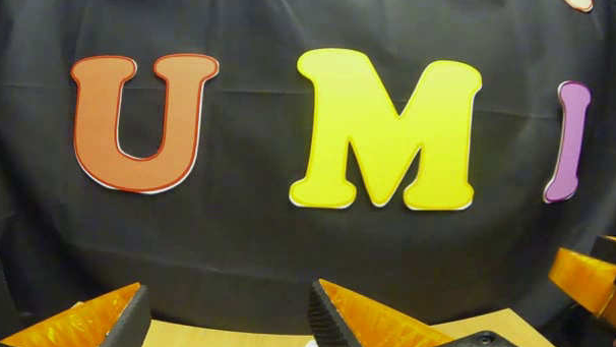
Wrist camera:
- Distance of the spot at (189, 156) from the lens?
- Looks like 50.9 cm.
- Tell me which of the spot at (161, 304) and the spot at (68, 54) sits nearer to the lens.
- The spot at (68, 54) is closer to the camera.
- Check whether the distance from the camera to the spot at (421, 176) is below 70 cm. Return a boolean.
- True
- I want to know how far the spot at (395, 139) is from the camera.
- 50.2 cm or so.
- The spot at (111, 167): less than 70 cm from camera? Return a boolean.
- True
